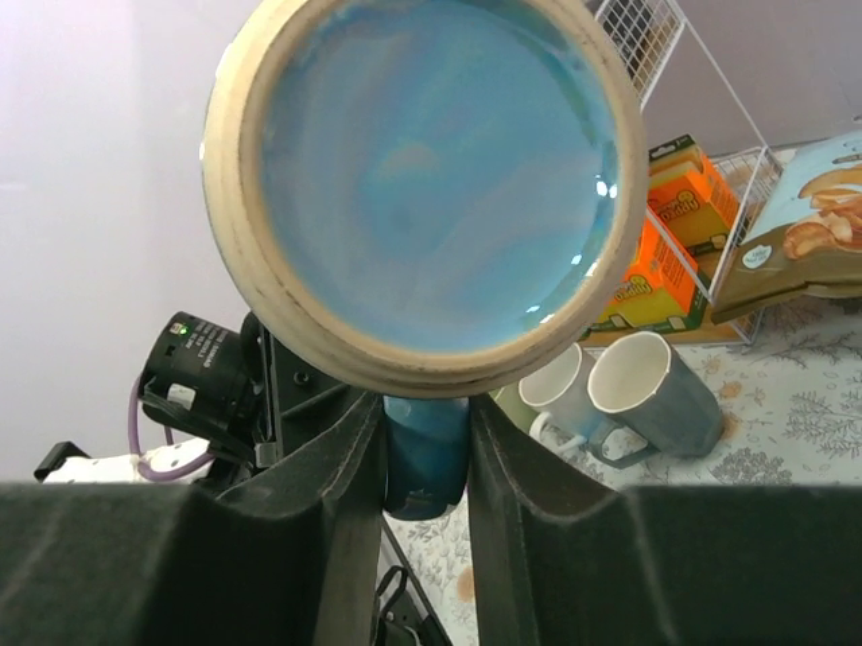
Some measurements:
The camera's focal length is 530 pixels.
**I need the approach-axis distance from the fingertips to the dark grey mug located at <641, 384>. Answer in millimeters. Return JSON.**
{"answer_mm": 184}

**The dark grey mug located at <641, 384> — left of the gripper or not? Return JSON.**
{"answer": false}

